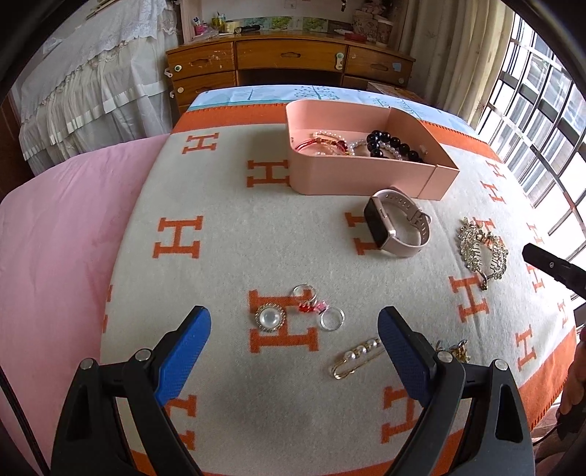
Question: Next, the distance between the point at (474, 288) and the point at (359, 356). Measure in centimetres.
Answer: About 13.8 cm

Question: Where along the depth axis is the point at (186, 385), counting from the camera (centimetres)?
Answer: About 12.1 cm

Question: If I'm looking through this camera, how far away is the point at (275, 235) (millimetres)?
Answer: About 184 mm

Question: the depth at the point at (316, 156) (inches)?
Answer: About 6.7 in

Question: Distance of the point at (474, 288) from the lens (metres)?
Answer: About 0.162 m

